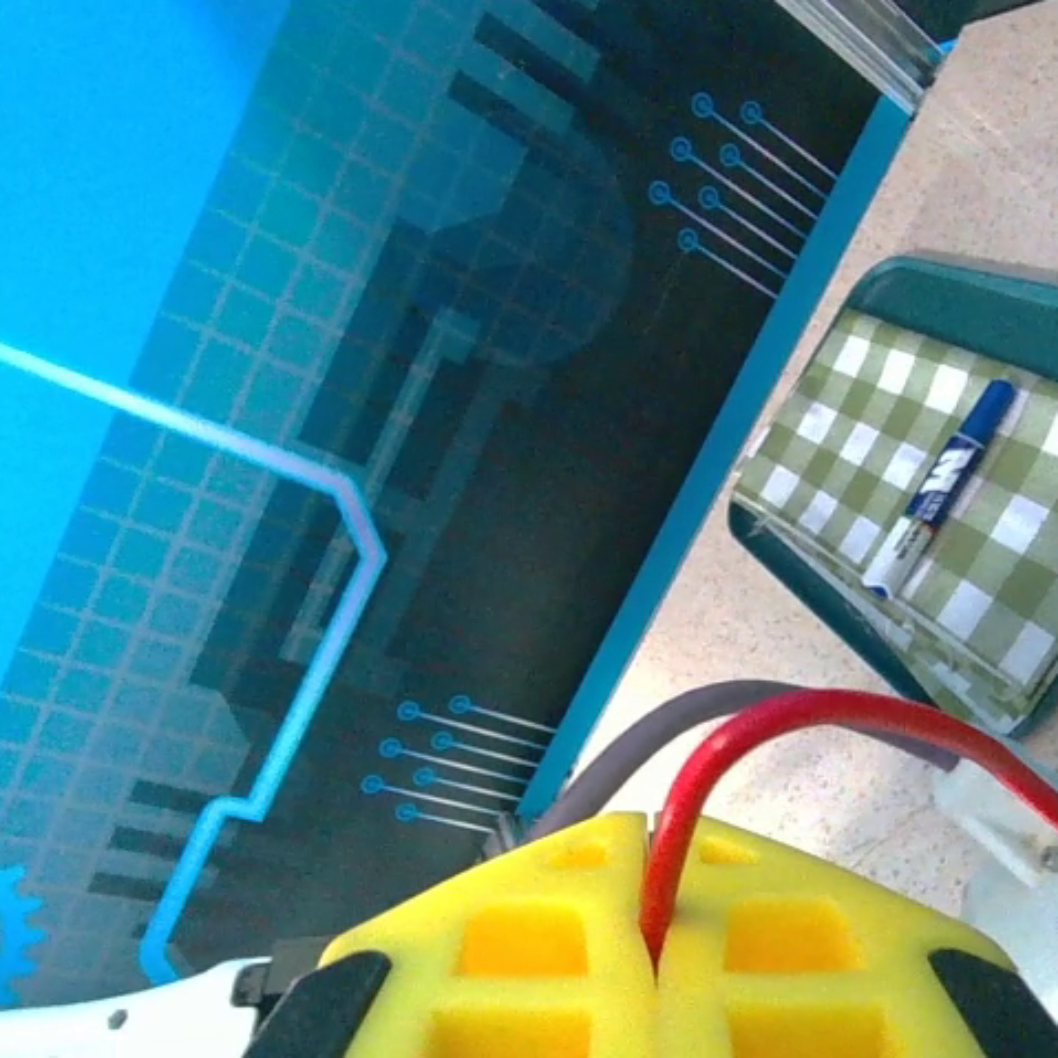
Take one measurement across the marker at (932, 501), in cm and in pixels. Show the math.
Actual size ≈ 12.9 cm
Edge pixels: (875, 591), (1009, 383)
Size in pixels = √((1009 − 875)² + (591 − 383)²) = 247 px
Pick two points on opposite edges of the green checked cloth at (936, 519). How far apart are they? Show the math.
Actual size ≈ 15.6 cm
Edge pixels: (867, 622), (1032, 376)
Size in pixels = √((1032 − 867)² + (622 − 376)²) = 296 px
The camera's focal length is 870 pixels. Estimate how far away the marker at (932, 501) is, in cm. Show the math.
Depth = focal length × actual size / size in pixels = 870 × 12.9 / 247 = 45.4 cm
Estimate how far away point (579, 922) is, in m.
0.070
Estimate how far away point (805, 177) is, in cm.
71.3
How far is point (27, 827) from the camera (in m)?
0.632
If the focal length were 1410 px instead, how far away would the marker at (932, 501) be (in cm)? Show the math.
Depth = focal length × actual size / size in pixels = 1410 × 12.9 / 247 = 73.6 cm
